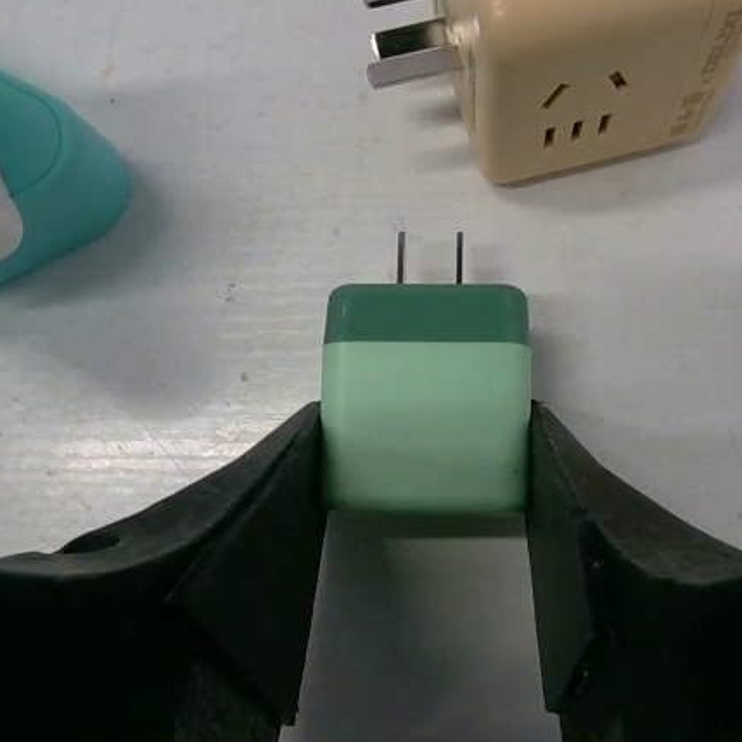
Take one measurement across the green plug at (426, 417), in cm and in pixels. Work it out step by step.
Real span ≈ 4.4 cm
Endpoints: (426, 286), (426, 512)
Span in the image = 512 − 286 = 226 px
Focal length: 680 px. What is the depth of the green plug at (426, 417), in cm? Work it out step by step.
Distance from the camera = focal length × real span / span in the image = 680 × 4.4 / 226 = 13.2 cm
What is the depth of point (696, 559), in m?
0.070
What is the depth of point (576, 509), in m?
0.090
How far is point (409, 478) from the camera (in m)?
0.127
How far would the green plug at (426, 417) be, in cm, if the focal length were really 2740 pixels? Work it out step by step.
Distance from the camera = focal length × real span / span in the image = 2740 × 4.4 / 226 = 53.3 cm
